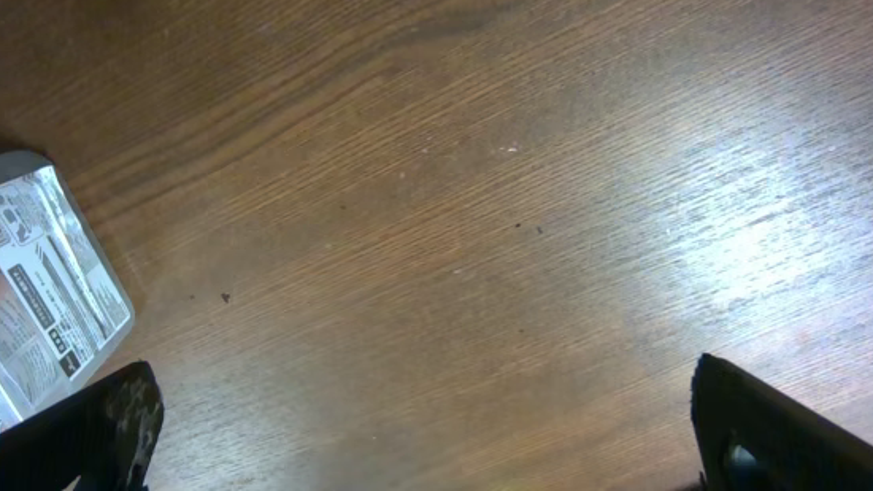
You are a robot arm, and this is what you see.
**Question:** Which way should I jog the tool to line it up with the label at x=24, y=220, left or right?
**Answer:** I'm going with left.

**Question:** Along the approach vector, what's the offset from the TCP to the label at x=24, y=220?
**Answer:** About 13.4 centimetres, forward only.

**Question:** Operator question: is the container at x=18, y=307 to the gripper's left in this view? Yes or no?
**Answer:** yes

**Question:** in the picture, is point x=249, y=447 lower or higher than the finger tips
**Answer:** Point x=249, y=447 is lower in the picture.

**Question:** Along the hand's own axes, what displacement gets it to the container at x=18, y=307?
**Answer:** The gripper should go 16.0 centimetres to the left, 5.5 centimetres down and 9.9 centimetres forward.

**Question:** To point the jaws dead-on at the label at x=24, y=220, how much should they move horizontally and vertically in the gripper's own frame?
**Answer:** To center the label at x=24, y=220 on the tool axis, the gripper moves 17.4 centimetres to the left and 3.2 centimetres down.

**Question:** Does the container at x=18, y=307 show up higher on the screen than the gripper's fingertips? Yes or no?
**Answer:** Yes.

